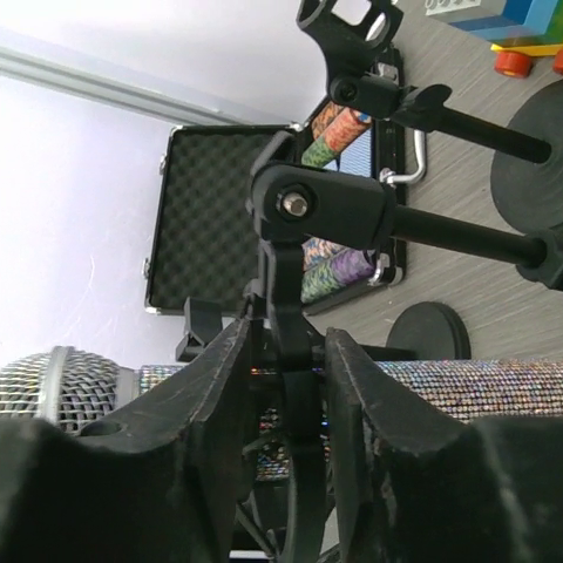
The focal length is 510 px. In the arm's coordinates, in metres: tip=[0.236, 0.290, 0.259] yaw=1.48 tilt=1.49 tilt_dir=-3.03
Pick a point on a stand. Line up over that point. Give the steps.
Stand: pixel (311, 211)
Spot straight below the gripper: (449, 364)
Gap right in the image: about 0.029 m, ignoring height (the point only appears left of the landing spot because of the viewpoint)
Gap up in the image: about 0.027 m
Image right, in the arm's axes = (cos(yaw), sin(yaw)) = (cos(1.48), sin(1.48)) = (0.091, 0.996)
Image up, in the arm's axes = (-sin(yaw), cos(yaw)) = (-0.996, 0.091)
Move = gap right * image right + gap up * image up = 0.029 * (0.091, 0.996) + 0.027 * (-0.996, 0.091) = (-0.024, 0.031) m
New position = tip + move = (0.236, 0.290) + (-0.024, 0.031) = (0.212, 0.321) m
Distance to move = sqrt((-0.024)^2 + 0.031^2) = 0.039 m
Lined up to begin with (within 0.02 m)? 0.039 >= 0.02, so no
